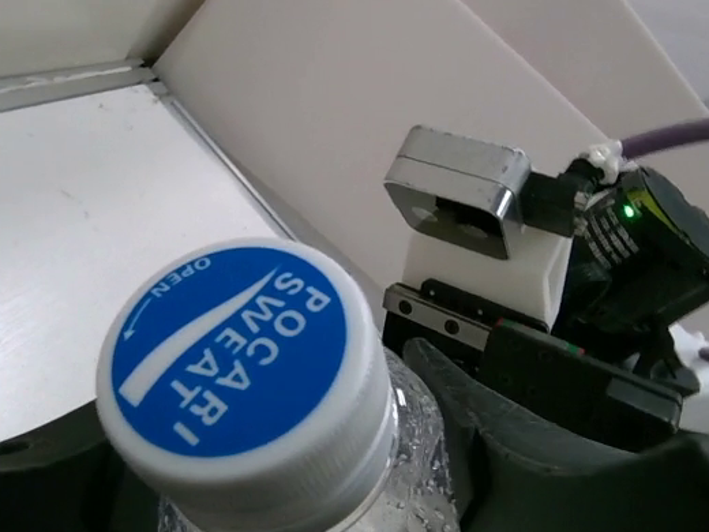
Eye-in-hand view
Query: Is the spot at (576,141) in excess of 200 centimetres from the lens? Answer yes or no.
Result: No
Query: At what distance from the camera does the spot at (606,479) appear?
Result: Around 0.044 metres
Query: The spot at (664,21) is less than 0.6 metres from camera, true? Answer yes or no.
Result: No
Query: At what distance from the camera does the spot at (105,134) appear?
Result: Around 0.694 metres
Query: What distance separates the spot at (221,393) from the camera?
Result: Around 0.065 metres
